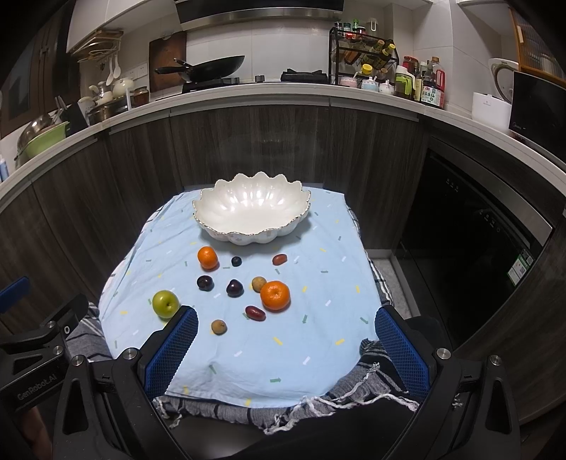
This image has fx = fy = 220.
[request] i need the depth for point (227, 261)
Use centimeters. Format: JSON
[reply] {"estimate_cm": 43.7}
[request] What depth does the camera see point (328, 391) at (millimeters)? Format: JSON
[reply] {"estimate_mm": 227}
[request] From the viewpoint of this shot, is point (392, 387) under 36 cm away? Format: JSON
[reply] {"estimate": true}
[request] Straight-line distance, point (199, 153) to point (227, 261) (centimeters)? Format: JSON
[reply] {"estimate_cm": 53.6}
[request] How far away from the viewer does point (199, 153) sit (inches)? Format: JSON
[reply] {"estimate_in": 29.3}
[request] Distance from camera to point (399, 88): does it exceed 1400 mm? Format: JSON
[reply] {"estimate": false}
